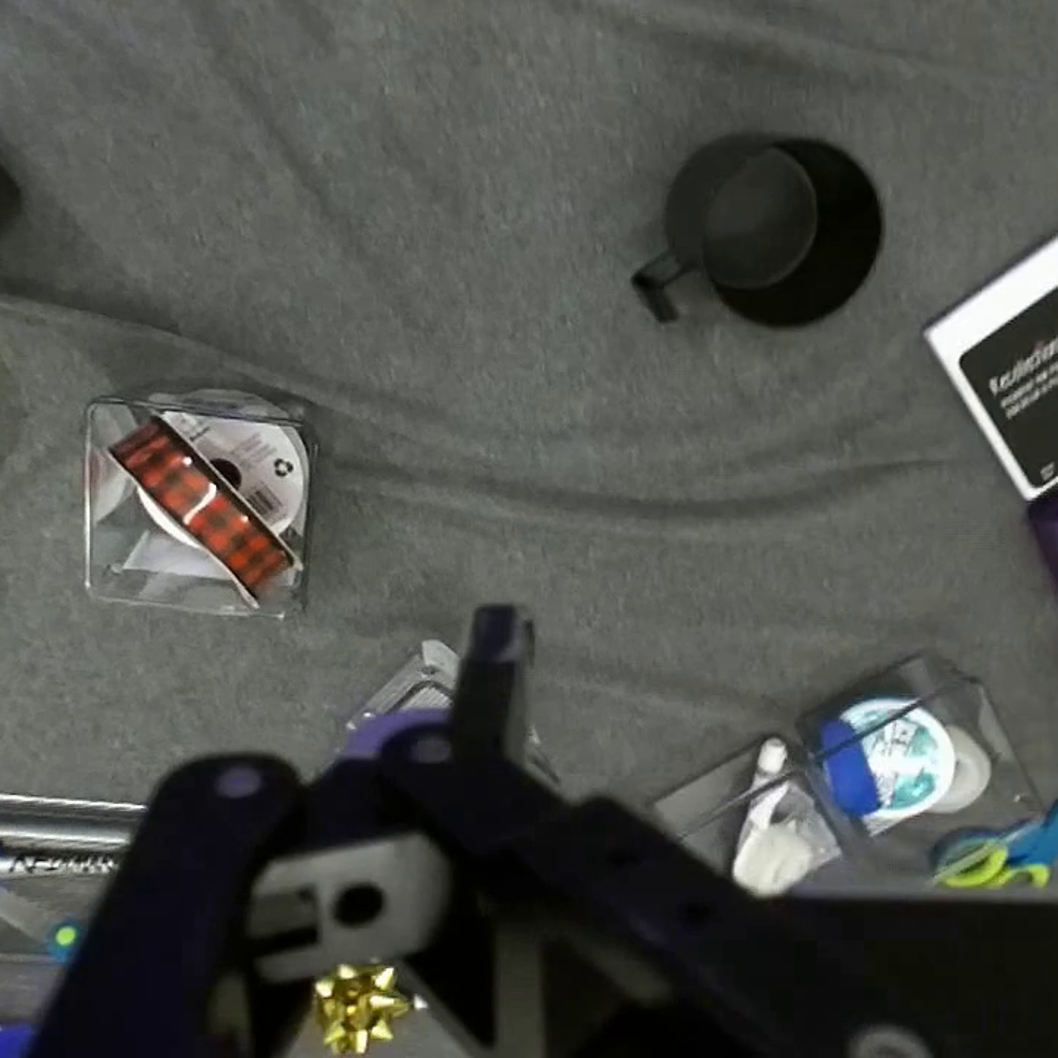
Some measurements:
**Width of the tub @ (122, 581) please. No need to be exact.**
About 12 centimeters across.

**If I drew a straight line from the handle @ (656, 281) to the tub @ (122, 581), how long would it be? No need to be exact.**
It's about 33 centimeters.

